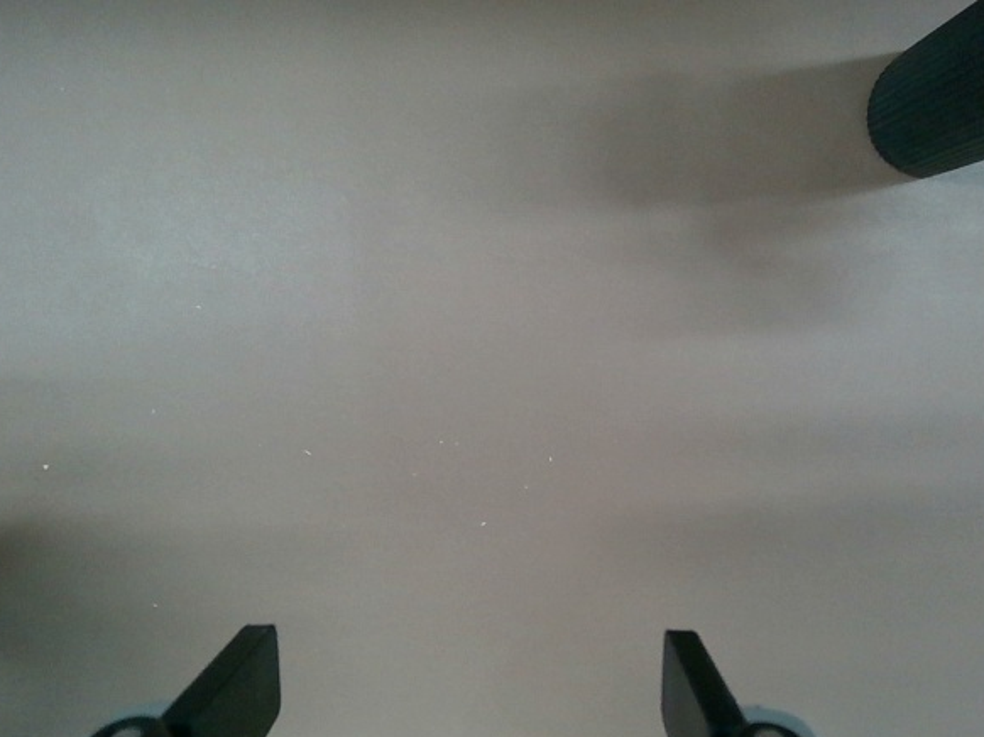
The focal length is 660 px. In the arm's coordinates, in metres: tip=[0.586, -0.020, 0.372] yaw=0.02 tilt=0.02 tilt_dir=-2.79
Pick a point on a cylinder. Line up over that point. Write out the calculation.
Cylinder: pixel (967, 97)
Where the gripper would land: (508, 426)
Offset right in the picture ~ 0.271 m
Offset up in the picture ~ 0.210 m
Picture right, in the arm's axes = (cos(yaw), sin(yaw)) = (cos(0.02), sin(0.02)) = (1.000, 0.020)
Picture up, in the arm's axes = (-sin(yaw), cos(yaw)) = (-0.020, 1.000)
Move = offset right * picture right + offset up * picture up = 0.271 * (1.000, 0.020) + 0.210 * (-0.020, 1.000) = (0.267, 0.215) m
Target = tip + move = (0.586, -0.020) + (0.267, 0.215) = (0.853, 0.195) m
Length of the move = sqrt(0.267**2 + 0.215**2) = 0.343 m
Lined up before moving (within 0.02 m)? 0.343 >= 0.02, so no
